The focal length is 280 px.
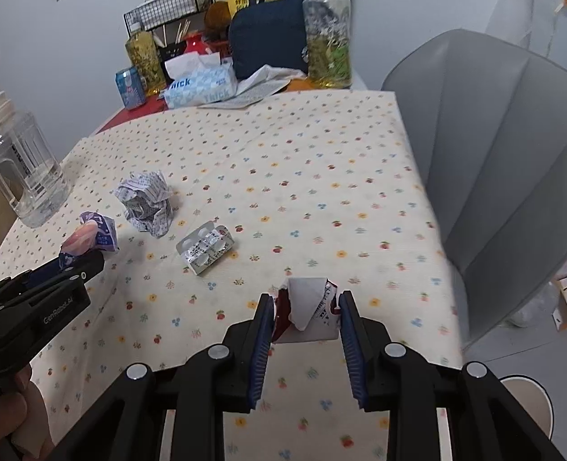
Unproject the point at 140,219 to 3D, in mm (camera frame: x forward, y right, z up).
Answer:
(245, -140, 10)

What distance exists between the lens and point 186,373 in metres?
0.067

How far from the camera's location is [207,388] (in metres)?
0.062

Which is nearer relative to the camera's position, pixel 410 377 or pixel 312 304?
pixel 410 377

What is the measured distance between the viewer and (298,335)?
0.114 metres

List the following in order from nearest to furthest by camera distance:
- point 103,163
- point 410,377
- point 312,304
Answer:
point 410,377, point 312,304, point 103,163

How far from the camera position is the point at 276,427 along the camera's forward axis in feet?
0.458

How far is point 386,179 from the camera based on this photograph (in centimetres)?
27.8

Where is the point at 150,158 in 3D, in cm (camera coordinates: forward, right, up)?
(38.2, -20.7, 11.0)

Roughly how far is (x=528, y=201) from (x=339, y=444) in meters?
0.440

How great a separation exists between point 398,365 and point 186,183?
1.006 feet

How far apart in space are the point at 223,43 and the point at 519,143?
2.576 feet

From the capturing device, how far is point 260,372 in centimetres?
8.0

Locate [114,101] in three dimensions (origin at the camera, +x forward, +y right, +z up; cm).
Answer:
(91.0, -72.0, 53.5)

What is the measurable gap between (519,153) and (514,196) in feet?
0.245

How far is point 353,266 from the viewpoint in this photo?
212 millimetres

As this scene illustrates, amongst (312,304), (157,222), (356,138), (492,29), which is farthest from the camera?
(492,29)

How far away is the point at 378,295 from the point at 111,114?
4.087ft

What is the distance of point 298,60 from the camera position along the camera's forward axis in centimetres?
50.9

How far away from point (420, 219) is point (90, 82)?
1.290 meters

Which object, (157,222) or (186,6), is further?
(186,6)

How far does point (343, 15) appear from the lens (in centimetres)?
37.3

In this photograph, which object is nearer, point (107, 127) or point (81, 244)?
point (81, 244)
